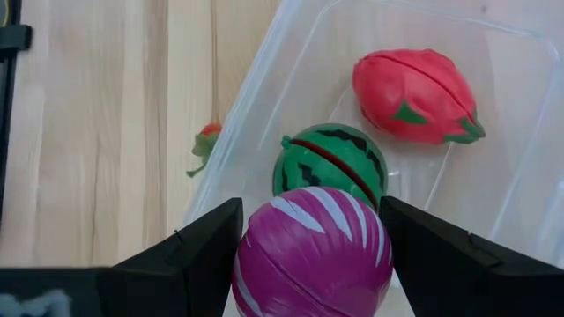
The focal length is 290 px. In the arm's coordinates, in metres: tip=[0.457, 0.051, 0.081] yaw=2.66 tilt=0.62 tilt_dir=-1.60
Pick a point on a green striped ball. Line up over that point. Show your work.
Green striped ball: pixel (330, 158)
Spot straight below the gripper: (310, 208)
Error right in the image ≈ 0.004 m
Error up in the image ≈ 0.024 m
Image right, in the arm's axes = (cos(yaw), sin(yaw)) = (cos(2.66), sin(2.66)) = (-0.886, 0.463)
Image up, in the arm's axes = (-sin(yaw), cos(yaw)) = (-0.463, -0.886)
Move = error right * image right + error up * image up = 0.004 * (-0.886, 0.463) + 0.024 * (-0.463, -0.886) = (-0.015, -0.019) m
New position = tip + move = (0.457, 0.051) + (-0.015, -0.019) = (0.442, 0.032) m
Distance to move = sqrt((-0.015)^2 + (-0.019)^2) = 0.024 m
Already lined up (within 0.02 m)? 0.024 >= 0.02, so no
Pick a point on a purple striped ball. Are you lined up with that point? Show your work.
Purple striped ball: pixel (313, 251)
Spot straight below the gripper: (310, 208)
Error right in the image ≈ 0.007 m
Error up in the image ≈ -0.012 m
Image right, in the arm's axes = (cos(yaw), sin(yaw)) = (cos(2.66), sin(2.66)) = (-0.886, 0.463)
Image up, in the arm's axes = (-sin(yaw), cos(yaw)) = (-0.463, -0.886)
Move = error right * image right + error up * image up = 0.007 * (-0.886, 0.463) + (-0.012) * (-0.463, -0.886) = (-0.001, 0.014) m
New position = tip + move = (0.457, 0.051) + (-0.001, 0.014) = (0.456, 0.065) m
Distance to move = sqrt((-0.001)^2 + 0.014^2) = 0.014 m
Lined up (within 0.02 m)? 0.014 < 0.02, so yes
